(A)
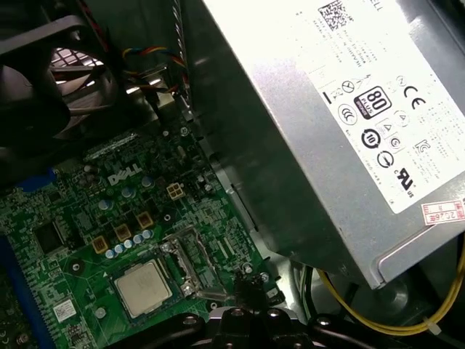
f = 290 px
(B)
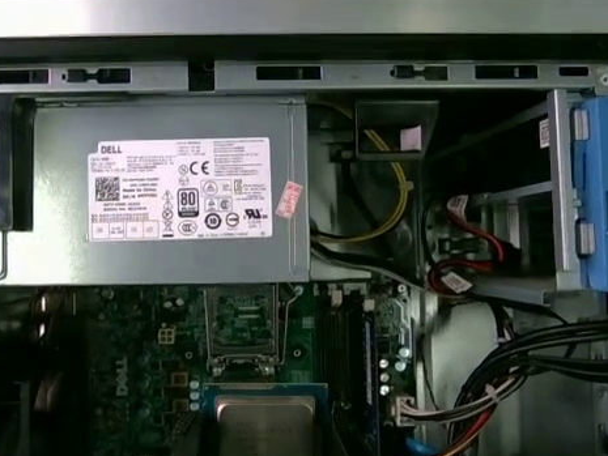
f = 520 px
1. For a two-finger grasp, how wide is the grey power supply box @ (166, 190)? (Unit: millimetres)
About 78 millimeters across.
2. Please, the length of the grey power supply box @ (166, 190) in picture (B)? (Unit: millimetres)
Maybe 116 millimeters.
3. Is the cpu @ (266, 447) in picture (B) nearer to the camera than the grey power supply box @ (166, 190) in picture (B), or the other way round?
The cpu sits closer.
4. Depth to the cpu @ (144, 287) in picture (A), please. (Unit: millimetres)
Approximately 209 millimeters.
